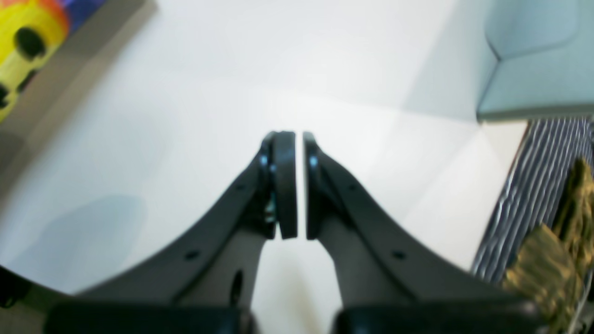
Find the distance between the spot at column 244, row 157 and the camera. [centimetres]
23.0cm.
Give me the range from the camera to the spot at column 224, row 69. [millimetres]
214mm.
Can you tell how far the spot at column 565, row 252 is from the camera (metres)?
0.478m.
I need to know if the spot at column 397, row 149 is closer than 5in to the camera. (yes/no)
No.
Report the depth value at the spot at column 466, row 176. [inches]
14.5in.
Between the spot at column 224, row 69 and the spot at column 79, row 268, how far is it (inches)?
7.3in.
